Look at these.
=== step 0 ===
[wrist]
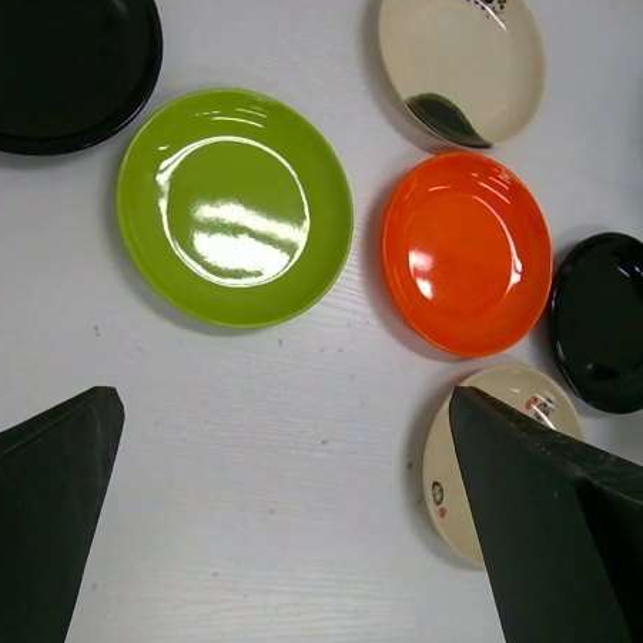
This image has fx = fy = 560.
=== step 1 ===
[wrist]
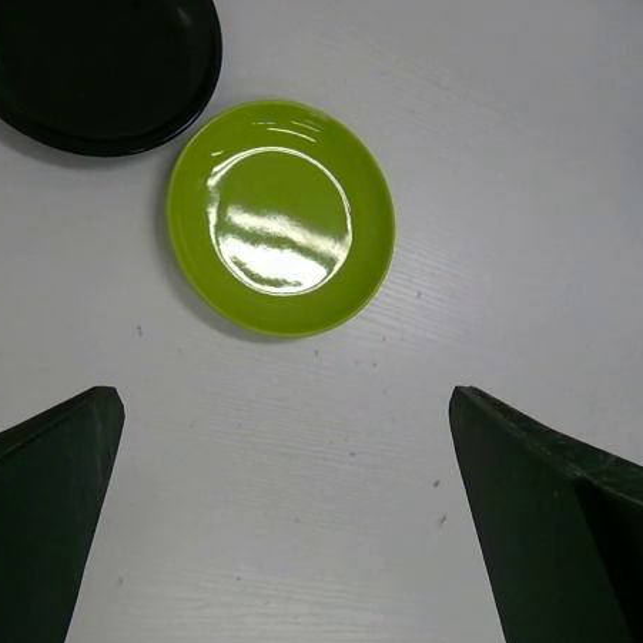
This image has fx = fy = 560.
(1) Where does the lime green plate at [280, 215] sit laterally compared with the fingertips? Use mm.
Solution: For the lime green plate at [280, 215]: 9 mm to the left.
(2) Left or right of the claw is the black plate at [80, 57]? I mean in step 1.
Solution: Left, judging by the image.
